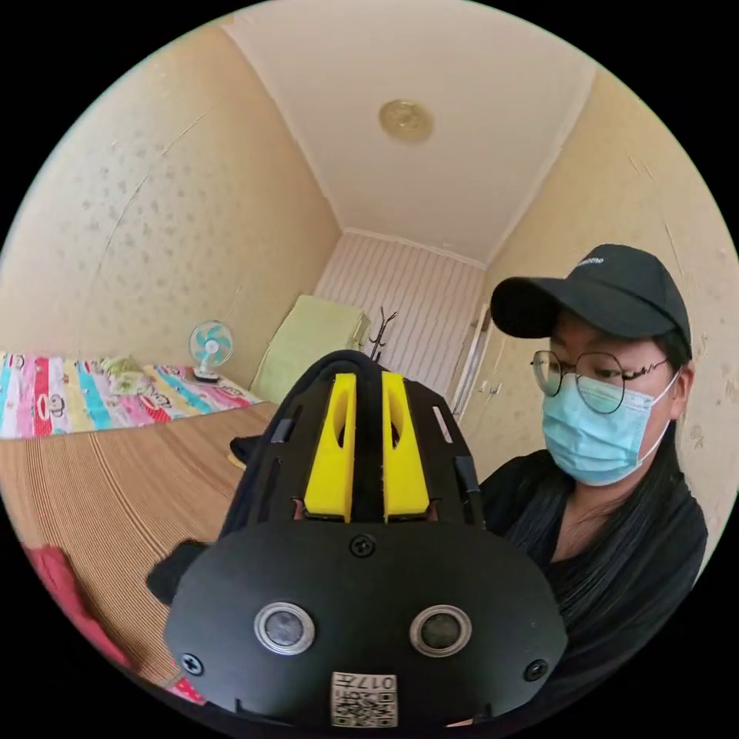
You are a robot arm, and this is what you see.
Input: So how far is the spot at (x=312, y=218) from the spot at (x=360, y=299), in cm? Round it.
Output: Around 125 centimeters, point to point.
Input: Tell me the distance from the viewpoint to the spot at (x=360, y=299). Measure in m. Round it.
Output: Close to 2.84 meters.
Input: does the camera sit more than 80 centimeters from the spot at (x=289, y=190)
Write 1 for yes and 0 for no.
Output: 1
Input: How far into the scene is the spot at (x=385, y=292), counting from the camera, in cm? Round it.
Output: The spot at (x=385, y=292) sits about 280 centimeters away.
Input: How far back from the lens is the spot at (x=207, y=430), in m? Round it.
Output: About 0.89 meters from the camera.
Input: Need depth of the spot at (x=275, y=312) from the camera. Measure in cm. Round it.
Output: Estimated at 234 centimeters.
